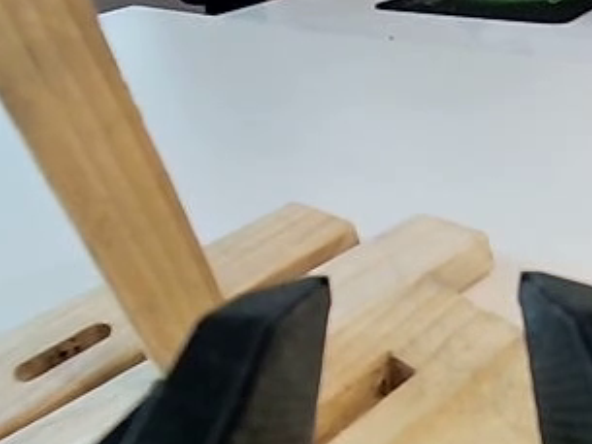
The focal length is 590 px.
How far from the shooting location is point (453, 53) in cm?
50.0

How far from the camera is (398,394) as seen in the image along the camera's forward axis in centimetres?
15.0

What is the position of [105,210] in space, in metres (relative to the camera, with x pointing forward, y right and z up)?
(0.142, -0.041, 0.002)

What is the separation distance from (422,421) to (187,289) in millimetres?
68

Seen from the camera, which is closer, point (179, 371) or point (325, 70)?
point (179, 371)

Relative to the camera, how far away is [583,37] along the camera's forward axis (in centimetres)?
49.1

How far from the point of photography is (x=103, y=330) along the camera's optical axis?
0.701 feet

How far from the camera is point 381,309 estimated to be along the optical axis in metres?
0.182

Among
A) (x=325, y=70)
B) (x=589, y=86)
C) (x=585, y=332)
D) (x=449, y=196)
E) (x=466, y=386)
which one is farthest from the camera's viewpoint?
(x=325, y=70)

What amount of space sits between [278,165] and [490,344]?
21.2cm

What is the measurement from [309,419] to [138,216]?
0.074 metres

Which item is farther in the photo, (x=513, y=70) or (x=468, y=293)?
(x=513, y=70)

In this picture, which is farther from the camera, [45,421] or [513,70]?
[513,70]

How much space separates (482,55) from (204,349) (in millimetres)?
468

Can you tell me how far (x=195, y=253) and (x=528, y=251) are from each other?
0.471 ft

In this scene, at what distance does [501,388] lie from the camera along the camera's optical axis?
144 millimetres

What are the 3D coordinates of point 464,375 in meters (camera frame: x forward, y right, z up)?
(0.150, 0.045, -0.041)

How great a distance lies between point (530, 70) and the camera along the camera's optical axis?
0.431 m

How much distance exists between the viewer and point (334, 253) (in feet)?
0.775

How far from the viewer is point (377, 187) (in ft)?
1.008

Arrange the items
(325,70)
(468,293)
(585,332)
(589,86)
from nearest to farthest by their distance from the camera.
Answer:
(585,332) → (468,293) → (589,86) → (325,70)

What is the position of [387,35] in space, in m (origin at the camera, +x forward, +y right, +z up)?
(0.584, 0.090, 0.181)

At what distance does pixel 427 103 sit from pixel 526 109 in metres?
0.069
